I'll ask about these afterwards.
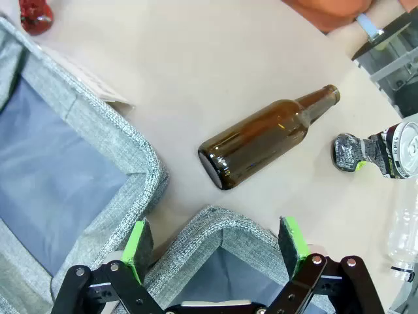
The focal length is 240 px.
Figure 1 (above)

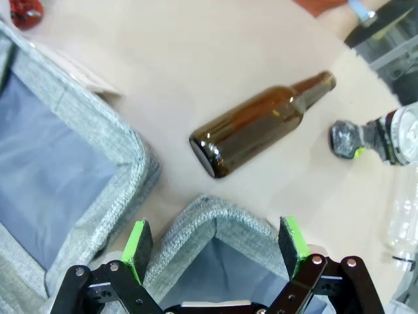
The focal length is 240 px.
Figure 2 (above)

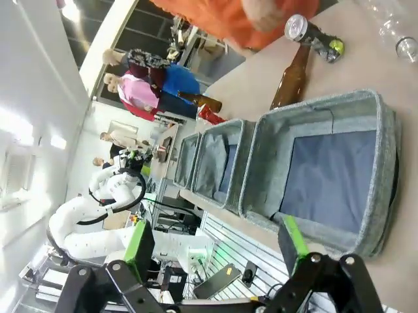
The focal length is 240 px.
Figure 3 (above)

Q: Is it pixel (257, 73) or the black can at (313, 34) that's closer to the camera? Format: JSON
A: {"result": "black can at (313, 34)"}
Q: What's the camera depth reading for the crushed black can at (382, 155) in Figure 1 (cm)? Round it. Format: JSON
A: {"result_cm": 20}
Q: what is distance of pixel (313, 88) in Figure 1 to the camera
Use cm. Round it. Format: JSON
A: {"result_cm": 30}
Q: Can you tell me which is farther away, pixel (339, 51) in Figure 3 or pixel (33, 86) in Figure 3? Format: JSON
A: {"result": "pixel (33, 86) in Figure 3"}
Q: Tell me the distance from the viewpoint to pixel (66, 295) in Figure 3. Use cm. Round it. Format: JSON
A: {"result_cm": 7}
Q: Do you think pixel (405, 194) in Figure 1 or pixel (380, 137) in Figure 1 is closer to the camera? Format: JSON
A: {"result": "pixel (380, 137) in Figure 1"}
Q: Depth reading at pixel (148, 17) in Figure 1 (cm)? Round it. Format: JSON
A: {"result_cm": 28}
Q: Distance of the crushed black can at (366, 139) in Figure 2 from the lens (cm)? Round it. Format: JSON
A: {"result_cm": 22}
